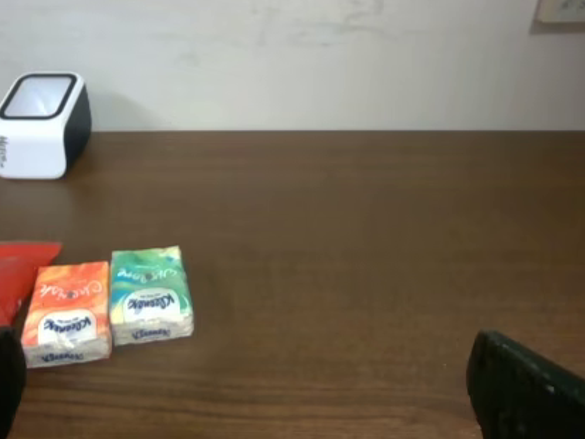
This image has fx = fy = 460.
Width-wise, the orange carton comes in at 2.0 inches.
In this image, the depth of the orange carton is roughly 11.3 inches.
